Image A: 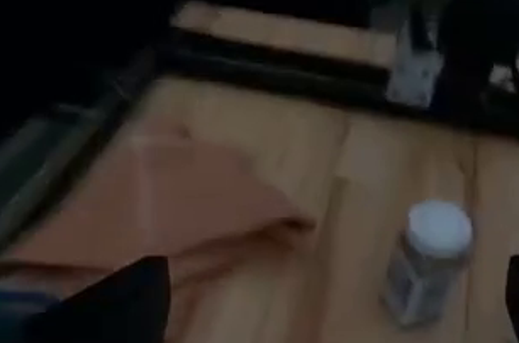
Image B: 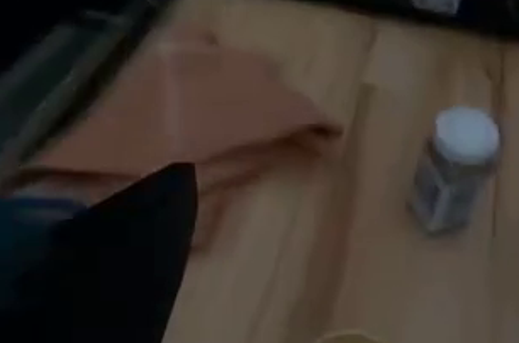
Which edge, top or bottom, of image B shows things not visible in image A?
bottom

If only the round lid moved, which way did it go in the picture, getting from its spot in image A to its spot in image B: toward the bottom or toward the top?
toward the top

